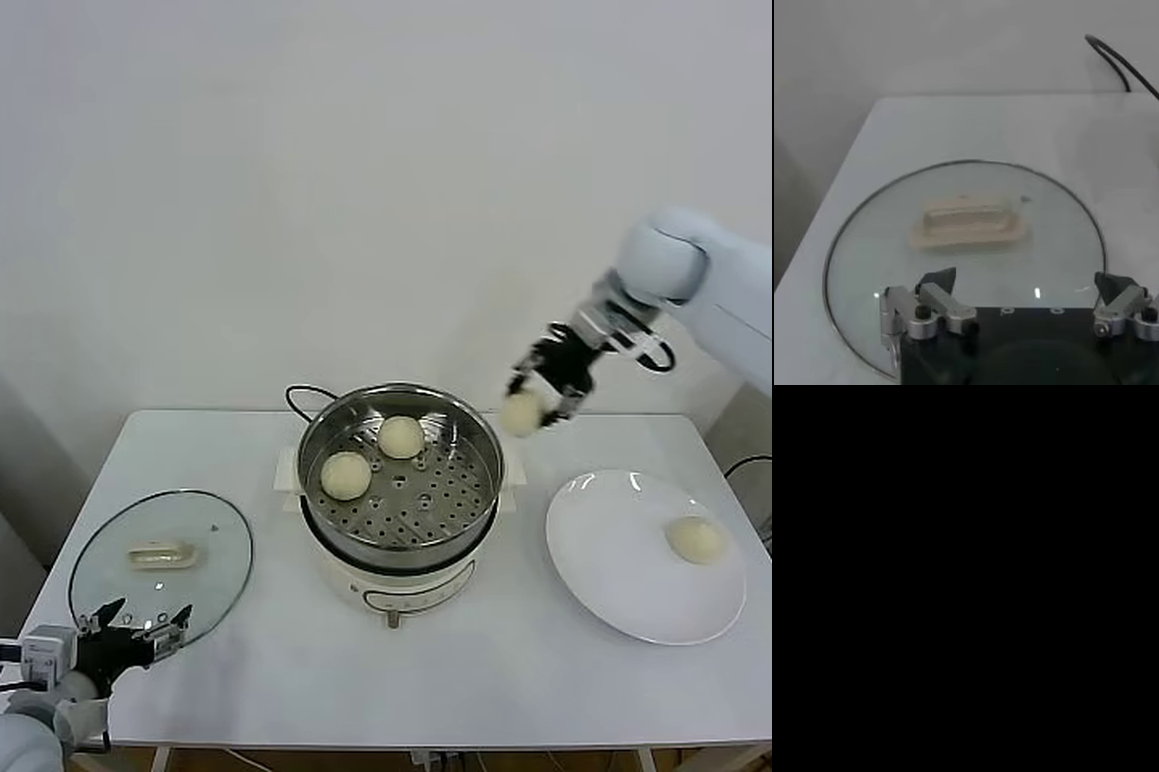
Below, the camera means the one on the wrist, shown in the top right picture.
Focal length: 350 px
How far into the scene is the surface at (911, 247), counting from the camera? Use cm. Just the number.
34.5
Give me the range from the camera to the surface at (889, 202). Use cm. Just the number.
39.6
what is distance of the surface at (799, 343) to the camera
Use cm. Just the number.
28.4
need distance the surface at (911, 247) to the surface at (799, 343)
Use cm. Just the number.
11.8
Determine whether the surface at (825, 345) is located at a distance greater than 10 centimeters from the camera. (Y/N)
Y
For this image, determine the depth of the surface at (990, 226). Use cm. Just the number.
32.2
